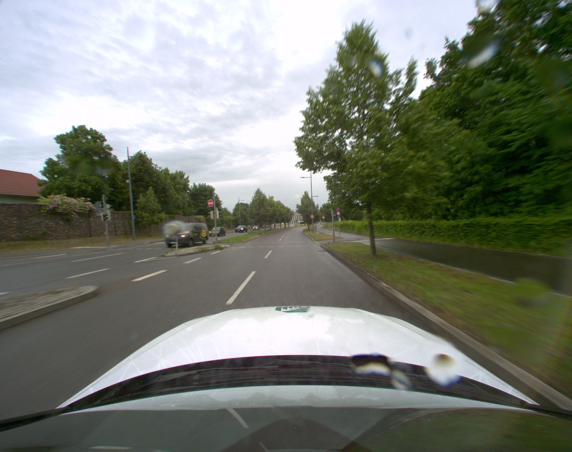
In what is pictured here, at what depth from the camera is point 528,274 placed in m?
5.09

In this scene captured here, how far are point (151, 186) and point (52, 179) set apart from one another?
35.9ft

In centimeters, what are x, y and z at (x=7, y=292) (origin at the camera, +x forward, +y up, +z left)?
(560, -175, 739)

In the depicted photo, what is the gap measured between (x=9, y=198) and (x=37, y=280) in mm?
31673

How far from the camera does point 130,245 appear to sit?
1845 cm

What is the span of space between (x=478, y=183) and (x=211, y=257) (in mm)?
14690

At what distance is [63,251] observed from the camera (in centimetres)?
1476

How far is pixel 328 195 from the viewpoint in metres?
10.3

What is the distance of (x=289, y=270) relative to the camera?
7408 mm

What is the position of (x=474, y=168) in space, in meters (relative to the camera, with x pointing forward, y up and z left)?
(11.14, 2.91, -9.62)

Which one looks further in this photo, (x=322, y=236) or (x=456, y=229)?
(x=322, y=236)

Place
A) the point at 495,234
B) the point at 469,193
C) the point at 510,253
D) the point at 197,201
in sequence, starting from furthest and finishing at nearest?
the point at 197,201 → the point at 469,193 → the point at 495,234 → the point at 510,253

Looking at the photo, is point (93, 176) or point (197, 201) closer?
point (93, 176)

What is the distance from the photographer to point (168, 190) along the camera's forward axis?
1398 inches

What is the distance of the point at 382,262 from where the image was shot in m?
7.65

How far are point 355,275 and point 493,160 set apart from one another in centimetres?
1108

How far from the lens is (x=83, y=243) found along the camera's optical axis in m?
19.4

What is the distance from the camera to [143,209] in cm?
2746

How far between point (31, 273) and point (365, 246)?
14.8m

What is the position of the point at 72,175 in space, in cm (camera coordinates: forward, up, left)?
(2436, 549, 2479)

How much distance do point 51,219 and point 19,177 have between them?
21436mm

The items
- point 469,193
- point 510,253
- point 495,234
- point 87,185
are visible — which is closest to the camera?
point 510,253

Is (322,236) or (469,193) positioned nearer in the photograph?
(469,193)
